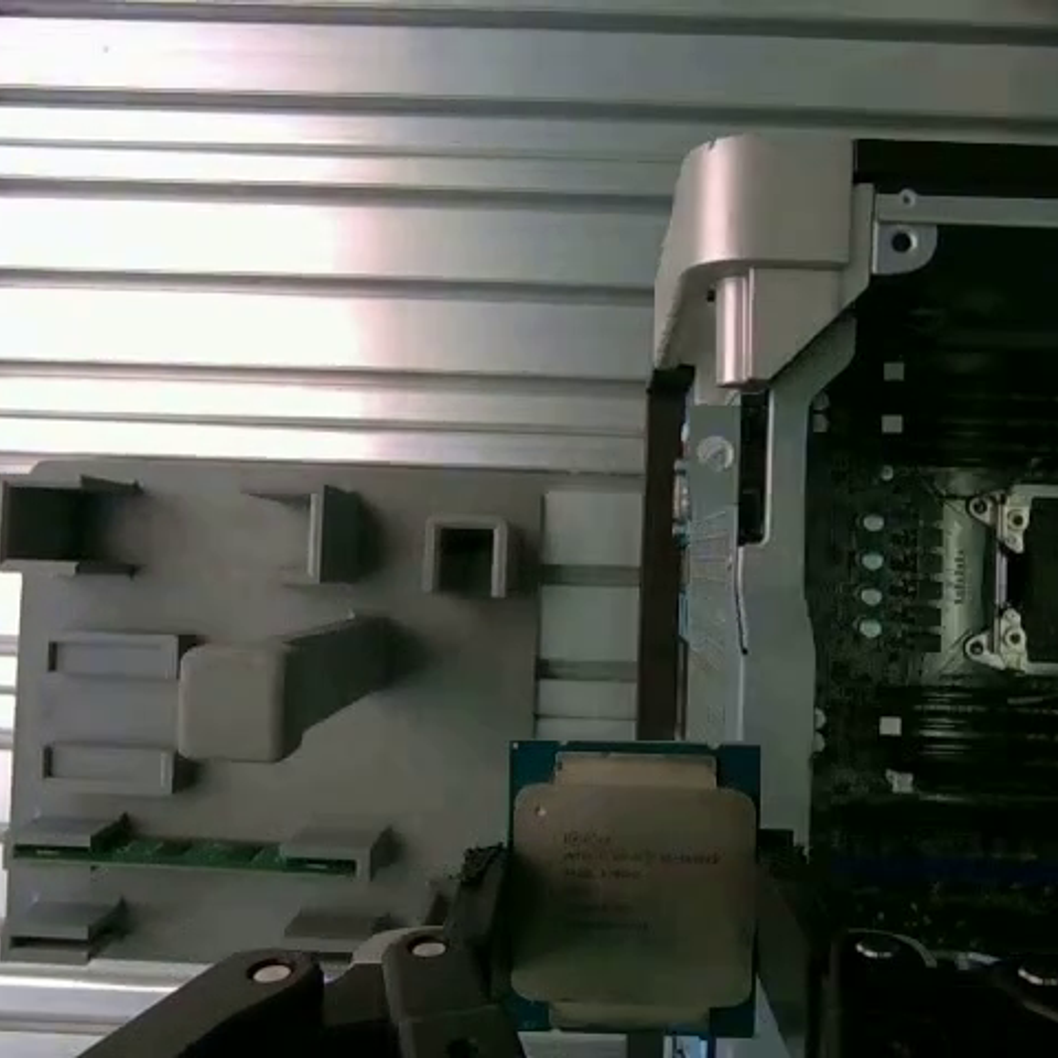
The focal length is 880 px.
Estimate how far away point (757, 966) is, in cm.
15.1
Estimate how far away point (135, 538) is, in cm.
36.7
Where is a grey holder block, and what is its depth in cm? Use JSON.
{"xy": [247, 695], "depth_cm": 22.4}
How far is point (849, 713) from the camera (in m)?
0.344
